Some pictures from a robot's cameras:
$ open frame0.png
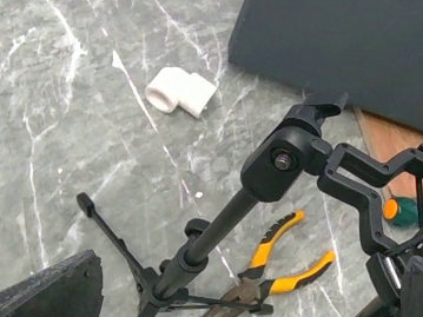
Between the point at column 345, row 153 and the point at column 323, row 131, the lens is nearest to the point at column 345, row 153.
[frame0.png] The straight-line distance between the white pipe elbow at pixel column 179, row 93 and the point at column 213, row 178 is ninety millimetres.
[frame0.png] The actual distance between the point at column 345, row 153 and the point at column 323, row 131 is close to four hundred thirteen millimetres.
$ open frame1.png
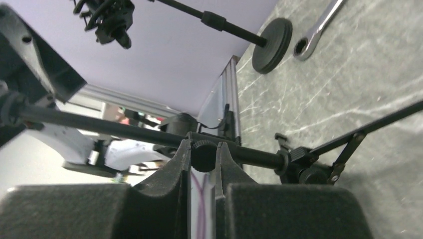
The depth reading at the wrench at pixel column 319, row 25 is three hundred one millimetres.
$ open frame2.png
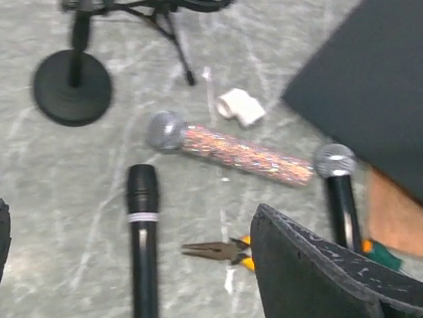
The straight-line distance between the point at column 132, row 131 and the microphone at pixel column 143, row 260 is one hundred seventy-seven millimetres.
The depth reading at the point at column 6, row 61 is five hundred forty-eight millimetres.
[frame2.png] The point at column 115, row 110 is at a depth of five hundred eighty-three millimetres.
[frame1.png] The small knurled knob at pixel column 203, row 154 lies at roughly one hundred forty-one millimetres from the camera.
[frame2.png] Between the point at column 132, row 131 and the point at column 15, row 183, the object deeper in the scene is the point at column 132, row 131.
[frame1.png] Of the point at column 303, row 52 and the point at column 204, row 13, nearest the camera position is the point at column 303, row 52.
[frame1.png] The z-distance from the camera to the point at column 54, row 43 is six hundred ten millimetres.
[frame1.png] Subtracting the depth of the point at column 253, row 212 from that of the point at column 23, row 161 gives two thousand one hundred forty-two millimetres.
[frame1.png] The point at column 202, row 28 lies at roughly five hundred sixty-seven millimetres from the camera.
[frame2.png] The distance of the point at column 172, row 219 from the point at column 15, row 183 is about two hundred three millimetres.
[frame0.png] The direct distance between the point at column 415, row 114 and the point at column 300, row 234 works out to two hundred seven millimetres.
